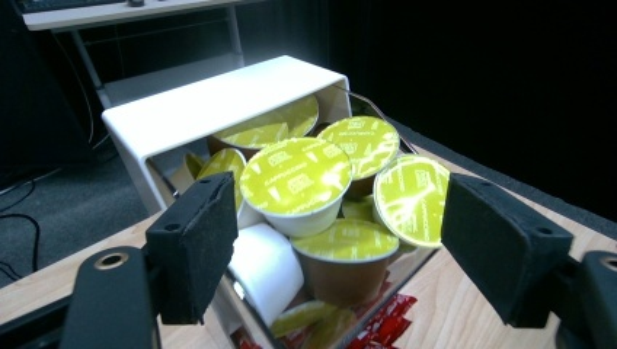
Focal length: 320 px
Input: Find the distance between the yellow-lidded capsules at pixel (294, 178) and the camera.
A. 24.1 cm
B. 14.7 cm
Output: B.
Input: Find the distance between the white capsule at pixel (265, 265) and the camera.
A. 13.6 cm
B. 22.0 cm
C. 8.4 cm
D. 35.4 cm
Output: A.
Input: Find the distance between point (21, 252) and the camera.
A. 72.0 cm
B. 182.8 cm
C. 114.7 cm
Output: C.
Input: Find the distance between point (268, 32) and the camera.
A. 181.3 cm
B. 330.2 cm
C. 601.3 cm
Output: A.
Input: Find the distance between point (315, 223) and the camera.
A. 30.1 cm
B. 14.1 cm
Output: B.
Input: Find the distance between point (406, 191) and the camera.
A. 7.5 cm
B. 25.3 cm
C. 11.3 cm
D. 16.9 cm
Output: D.
